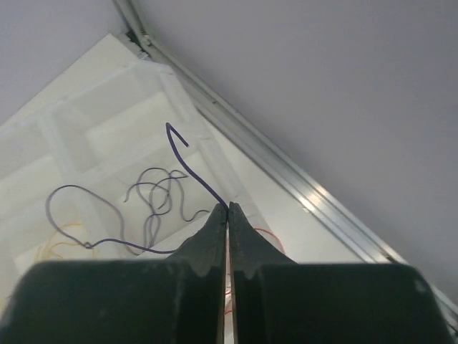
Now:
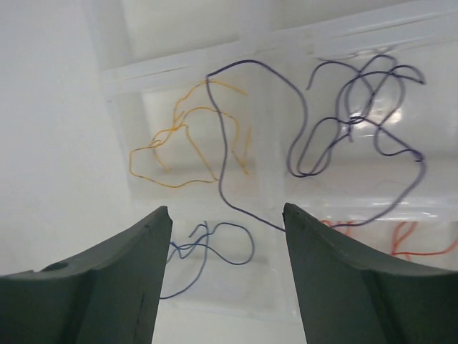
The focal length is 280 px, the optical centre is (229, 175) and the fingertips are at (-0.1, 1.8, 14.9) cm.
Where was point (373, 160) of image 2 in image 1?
[182, 226]
